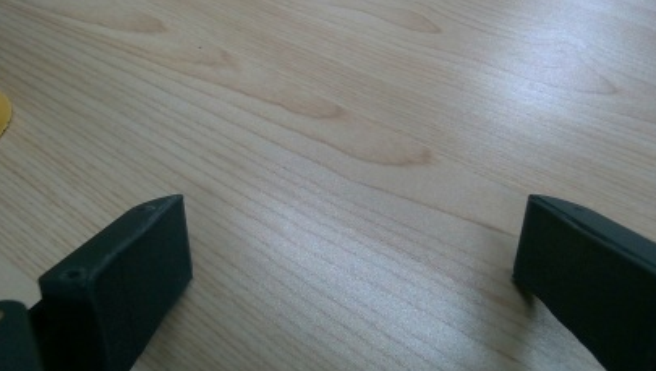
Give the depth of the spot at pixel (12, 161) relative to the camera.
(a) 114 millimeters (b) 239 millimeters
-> a
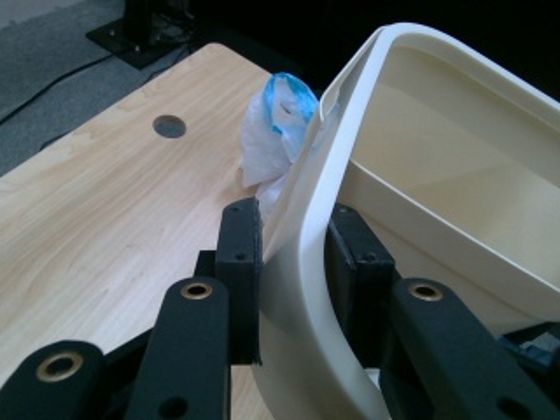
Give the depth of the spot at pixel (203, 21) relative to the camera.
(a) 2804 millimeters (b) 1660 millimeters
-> b
